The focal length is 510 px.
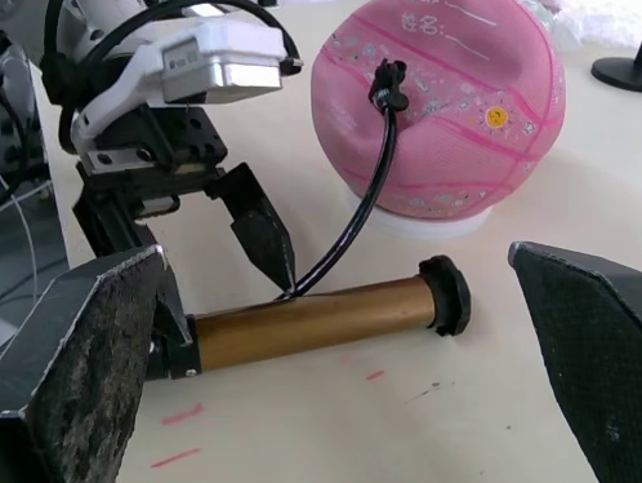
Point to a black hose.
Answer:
(361, 199)

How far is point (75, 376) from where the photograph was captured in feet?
0.205

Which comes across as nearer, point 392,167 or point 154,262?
point 154,262

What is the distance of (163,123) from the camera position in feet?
0.738

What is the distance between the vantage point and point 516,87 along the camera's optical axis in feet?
0.951

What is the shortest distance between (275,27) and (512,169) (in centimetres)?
17.1

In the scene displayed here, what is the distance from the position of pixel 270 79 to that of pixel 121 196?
83 millimetres

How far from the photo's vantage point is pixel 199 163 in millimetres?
244

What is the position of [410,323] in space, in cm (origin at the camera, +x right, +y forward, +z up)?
(4.8, 27.5, -4.4)

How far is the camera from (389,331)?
10.84 inches

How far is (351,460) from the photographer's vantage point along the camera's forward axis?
0.769 feet

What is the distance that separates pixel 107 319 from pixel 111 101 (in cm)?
17.2

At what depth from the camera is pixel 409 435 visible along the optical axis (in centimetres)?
24.5

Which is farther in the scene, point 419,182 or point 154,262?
point 419,182

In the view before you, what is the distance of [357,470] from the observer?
231mm

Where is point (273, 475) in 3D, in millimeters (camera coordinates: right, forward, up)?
(-21, 227, -105)

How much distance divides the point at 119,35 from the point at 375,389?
0.693ft

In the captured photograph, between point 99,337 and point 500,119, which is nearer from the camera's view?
point 99,337
